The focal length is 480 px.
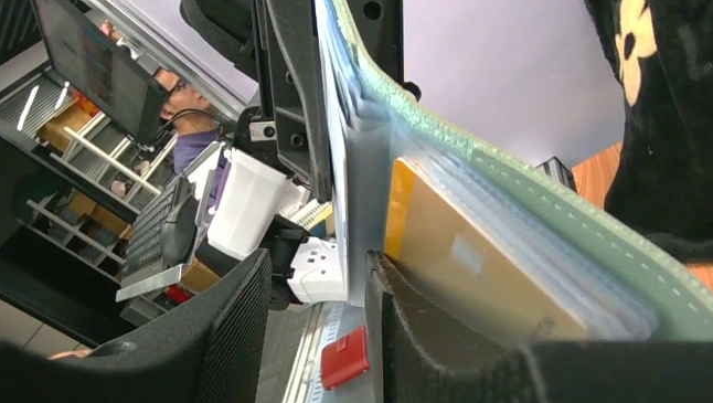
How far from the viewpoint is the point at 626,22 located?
47.3cm

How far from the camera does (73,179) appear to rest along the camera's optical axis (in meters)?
4.110

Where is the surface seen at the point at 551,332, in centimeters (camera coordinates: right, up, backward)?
(3.5, -2.4, -8.7)

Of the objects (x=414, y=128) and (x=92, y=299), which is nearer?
(x=414, y=128)

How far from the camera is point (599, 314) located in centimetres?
7.9

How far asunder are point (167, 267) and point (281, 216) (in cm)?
18.6

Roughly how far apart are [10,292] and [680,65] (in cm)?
438.1

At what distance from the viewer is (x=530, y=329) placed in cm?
9.3

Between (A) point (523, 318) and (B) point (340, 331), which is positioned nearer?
(A) point (523, 318)

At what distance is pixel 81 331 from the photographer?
12.568 ft

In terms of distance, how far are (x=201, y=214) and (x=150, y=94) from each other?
6.66 inches

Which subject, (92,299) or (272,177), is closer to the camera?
(272,177)

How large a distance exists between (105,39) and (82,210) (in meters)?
4.410

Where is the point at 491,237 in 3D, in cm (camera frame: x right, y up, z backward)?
(2.7, -0.7, -9.5)

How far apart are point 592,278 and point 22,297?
446.4cm

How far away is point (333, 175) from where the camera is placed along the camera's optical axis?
164 mm

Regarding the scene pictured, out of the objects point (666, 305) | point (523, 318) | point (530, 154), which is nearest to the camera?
point (666, 305)

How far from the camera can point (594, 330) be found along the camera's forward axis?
0.079m

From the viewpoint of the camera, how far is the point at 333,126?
0.144 meters

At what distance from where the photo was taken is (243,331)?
0.346 feet

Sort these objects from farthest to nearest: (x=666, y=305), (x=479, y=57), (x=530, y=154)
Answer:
(x=530, y=154) → (x=479, y=57) → (x=666, y=305)

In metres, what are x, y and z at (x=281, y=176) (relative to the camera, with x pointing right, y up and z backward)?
(-0.063, 0.021, -0.398)

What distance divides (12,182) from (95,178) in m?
0.742
